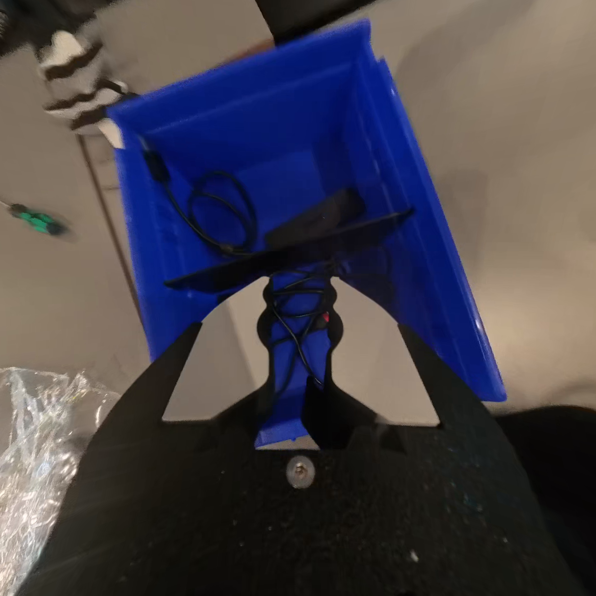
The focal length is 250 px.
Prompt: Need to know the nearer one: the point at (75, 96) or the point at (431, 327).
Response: the point at (431, 327)

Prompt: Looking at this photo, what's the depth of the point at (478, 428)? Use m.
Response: 0.061 m

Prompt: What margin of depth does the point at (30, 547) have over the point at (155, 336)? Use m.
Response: 0.072 m

